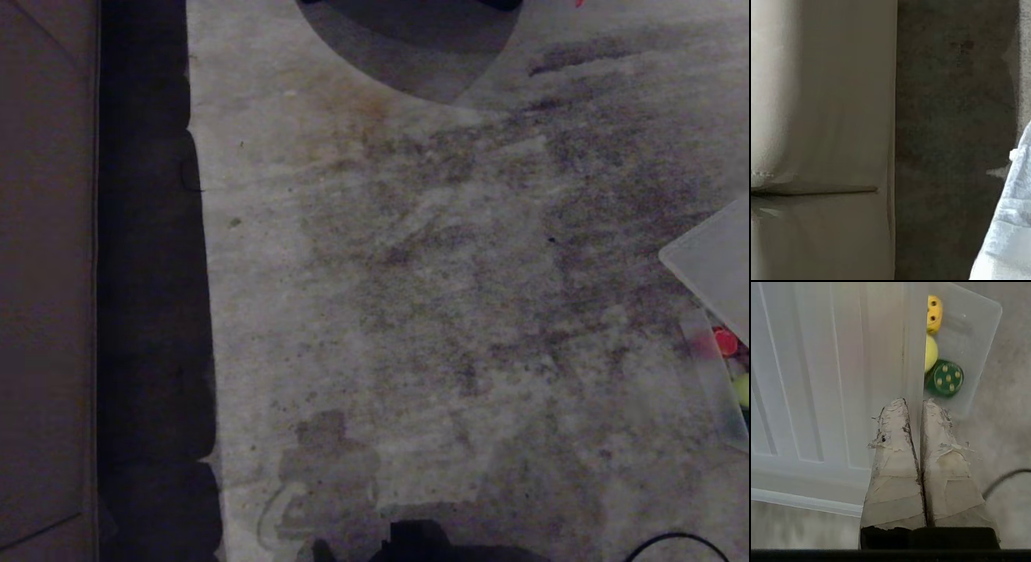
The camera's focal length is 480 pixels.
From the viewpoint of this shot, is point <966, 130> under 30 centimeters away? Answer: no
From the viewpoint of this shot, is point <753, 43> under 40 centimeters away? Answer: yes
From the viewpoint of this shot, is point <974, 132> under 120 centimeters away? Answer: yes
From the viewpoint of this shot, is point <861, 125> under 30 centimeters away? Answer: no
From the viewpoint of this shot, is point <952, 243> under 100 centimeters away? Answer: yes
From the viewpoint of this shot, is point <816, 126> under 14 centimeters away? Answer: no
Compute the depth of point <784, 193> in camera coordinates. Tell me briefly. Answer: The range from the camera to point <784, 193> is 27.2 centimeters.
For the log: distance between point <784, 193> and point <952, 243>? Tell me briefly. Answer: The direct distance between point <784, 193> and point <952, 243> works out to 36.8 centimeters.
